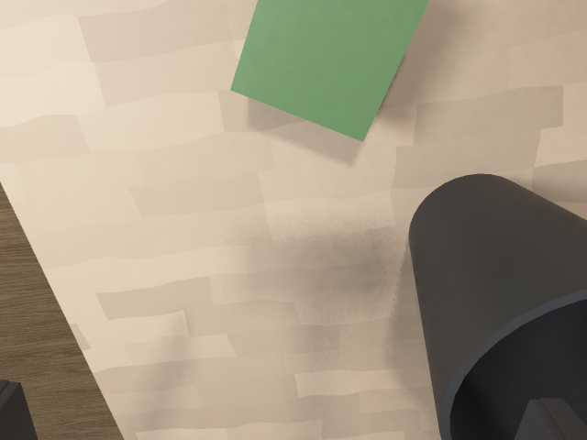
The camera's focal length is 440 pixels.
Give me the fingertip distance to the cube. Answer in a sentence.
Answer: The straight-line distance between the gripper tips and the cube is 11.1 cm.
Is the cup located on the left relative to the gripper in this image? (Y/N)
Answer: N
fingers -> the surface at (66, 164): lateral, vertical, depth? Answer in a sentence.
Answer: For the tool tip to get to the surface at (66, 164), move it 10.9 cm to the left, 0.9 cm up and 14.5 cm forward.
